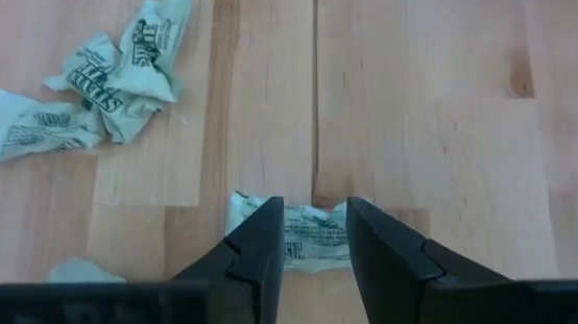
Q1. camera to the surface at (241, 74) distance pls
A1. about 5.5in

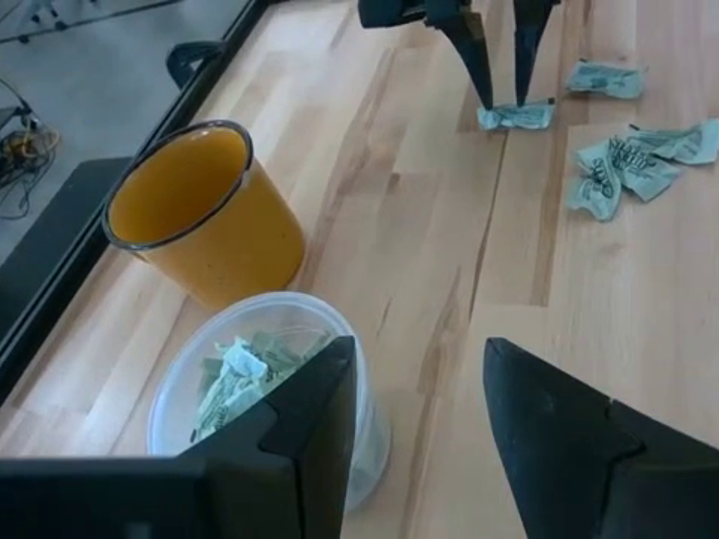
Q2. camera to the surface at (352, 243) distance pls
A2. about 14.3in

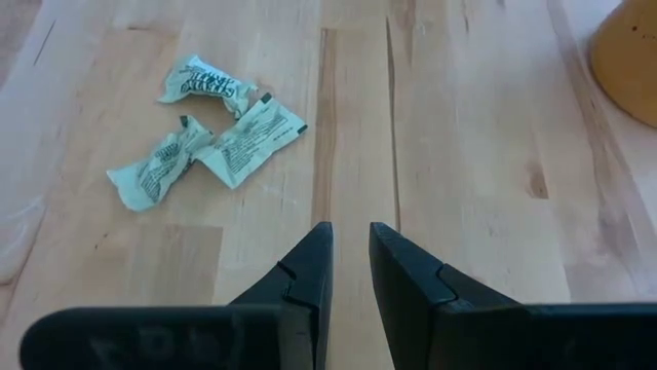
Q3. camera to the surface at (68, 271) distance pls
A3. about 6.0in

